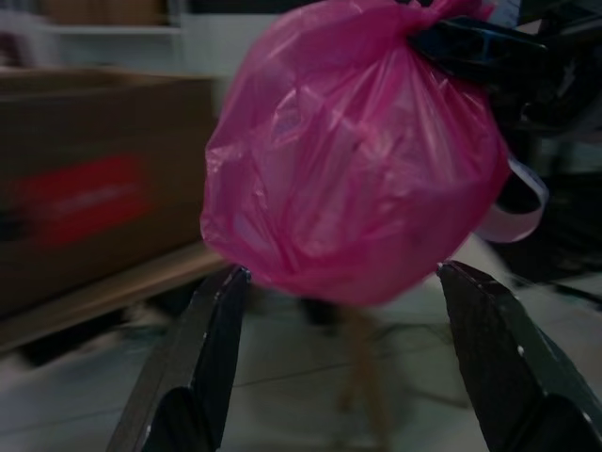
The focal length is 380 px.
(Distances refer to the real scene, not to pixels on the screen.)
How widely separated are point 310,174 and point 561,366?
0.14 m

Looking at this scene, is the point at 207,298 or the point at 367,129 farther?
the point at 367,129

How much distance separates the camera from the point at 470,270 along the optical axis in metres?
0.10

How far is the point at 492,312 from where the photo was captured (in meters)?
0.08

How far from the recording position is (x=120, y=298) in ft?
1.51

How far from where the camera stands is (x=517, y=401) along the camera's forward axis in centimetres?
7.0

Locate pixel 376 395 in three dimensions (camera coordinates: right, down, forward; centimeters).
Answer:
(14.8, 34.9, 79.0)

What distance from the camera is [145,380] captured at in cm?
6.7

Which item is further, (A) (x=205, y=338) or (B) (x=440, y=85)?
(B) (x=440, y=85)

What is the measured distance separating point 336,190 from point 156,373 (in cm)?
14.0

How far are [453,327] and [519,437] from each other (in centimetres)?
3.2

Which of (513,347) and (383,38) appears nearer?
(513,347)

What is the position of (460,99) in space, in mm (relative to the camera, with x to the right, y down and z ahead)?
(82, -66, 201)

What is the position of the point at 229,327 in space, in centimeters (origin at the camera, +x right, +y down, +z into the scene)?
(-1.7, 2.3, 8.6)

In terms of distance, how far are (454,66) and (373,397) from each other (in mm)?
735

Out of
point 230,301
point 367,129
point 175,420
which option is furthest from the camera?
point 367,129

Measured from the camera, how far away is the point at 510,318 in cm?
7.8

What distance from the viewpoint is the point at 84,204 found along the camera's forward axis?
383mm

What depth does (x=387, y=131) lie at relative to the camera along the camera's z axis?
188mm

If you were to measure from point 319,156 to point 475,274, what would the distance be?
0.11 m

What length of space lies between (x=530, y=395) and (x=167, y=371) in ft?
0.21

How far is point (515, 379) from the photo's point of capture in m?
0.07

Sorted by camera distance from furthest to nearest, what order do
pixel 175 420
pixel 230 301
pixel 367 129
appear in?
1. pixel 367 129
2. pixel 230 301
3. pixel 175 420
